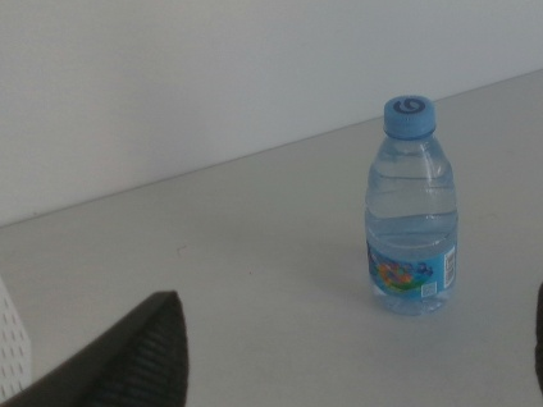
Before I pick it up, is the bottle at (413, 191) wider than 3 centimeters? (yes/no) Yes
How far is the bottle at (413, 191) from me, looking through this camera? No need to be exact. It's about 38 centimeters away.
